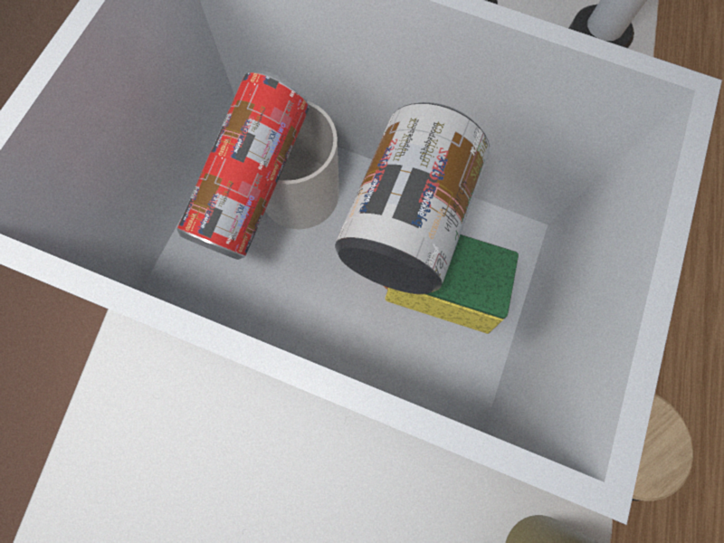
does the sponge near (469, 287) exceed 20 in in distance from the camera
No.
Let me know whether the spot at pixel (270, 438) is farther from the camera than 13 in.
Yes.
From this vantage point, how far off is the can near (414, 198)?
About 11.1 in.
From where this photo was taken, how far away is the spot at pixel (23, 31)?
About 60.6 in.
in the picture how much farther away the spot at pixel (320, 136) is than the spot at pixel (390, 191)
About 6.2 in.
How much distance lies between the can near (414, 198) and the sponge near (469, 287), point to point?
About 3.8 in.
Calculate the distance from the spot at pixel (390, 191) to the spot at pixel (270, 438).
About 10.5 in.
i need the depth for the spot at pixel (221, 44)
About 16.6 in.
